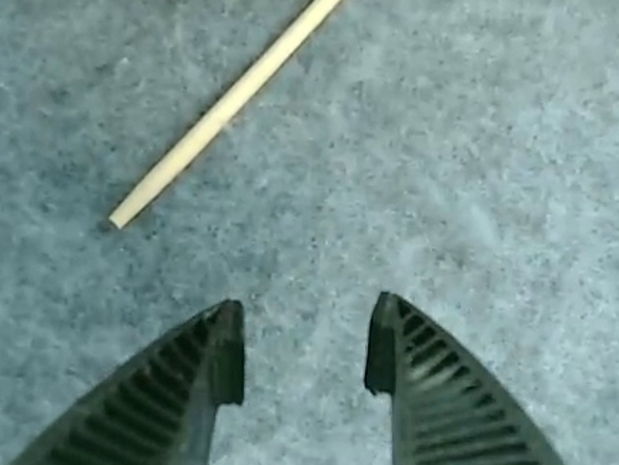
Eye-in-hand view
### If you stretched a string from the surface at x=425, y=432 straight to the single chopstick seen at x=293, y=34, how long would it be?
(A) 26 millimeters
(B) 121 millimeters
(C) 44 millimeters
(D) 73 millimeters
B

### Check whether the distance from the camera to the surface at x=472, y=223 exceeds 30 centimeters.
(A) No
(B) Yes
A

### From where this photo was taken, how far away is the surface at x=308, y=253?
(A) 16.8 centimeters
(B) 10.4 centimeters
A

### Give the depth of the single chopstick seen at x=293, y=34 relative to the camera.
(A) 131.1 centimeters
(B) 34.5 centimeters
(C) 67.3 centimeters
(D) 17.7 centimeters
D

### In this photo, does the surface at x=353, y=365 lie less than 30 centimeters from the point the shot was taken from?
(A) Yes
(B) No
A

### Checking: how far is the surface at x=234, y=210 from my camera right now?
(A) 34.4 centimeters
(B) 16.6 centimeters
B

